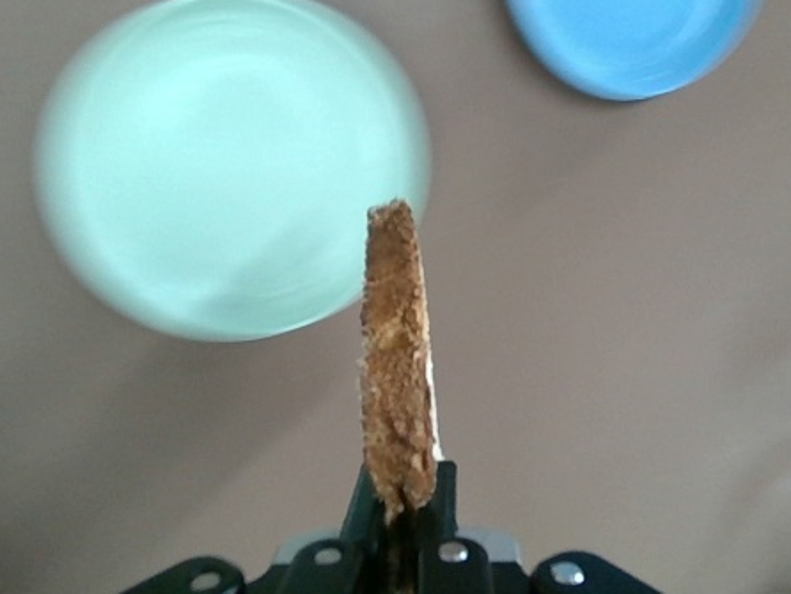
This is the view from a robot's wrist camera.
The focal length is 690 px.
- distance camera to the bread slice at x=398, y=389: 14.4 centimeters
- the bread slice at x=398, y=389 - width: 1.5 centimeters
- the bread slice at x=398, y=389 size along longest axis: 7.2 centimeters
